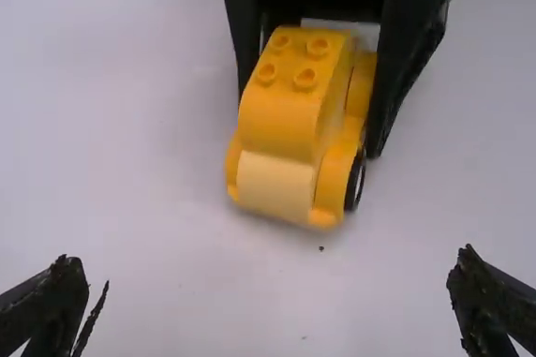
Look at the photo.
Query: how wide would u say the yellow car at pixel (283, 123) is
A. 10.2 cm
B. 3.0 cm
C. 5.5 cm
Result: C. 5.5 cm
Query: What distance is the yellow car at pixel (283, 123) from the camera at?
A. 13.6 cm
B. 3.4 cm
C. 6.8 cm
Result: A. 13.6 cm
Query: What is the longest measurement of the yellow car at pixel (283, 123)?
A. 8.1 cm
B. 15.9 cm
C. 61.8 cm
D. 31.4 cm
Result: A. 8.1 cm
